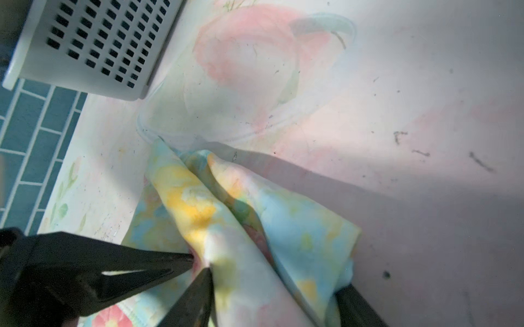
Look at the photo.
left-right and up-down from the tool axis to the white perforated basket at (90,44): left: 17.7 cm; up: 11.0 cm
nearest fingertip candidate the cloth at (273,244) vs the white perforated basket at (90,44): the cloth
